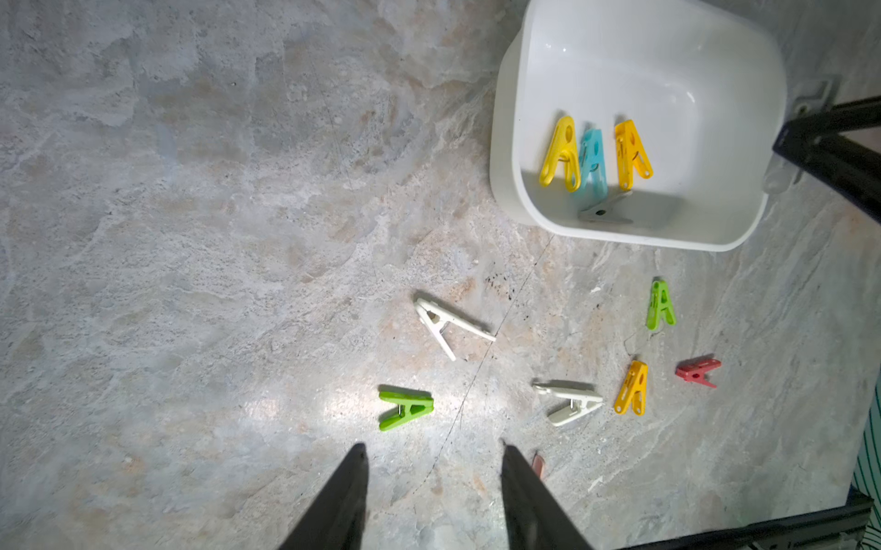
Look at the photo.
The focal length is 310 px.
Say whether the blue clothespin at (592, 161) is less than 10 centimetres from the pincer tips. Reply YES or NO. NO
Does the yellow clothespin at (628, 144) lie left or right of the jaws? right
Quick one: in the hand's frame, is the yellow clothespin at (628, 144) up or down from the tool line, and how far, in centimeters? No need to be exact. 7 up
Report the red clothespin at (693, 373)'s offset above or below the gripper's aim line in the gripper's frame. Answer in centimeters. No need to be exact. 15 down
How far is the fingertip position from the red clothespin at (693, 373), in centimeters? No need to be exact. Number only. 38
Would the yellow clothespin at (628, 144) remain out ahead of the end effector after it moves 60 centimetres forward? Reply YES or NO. NO
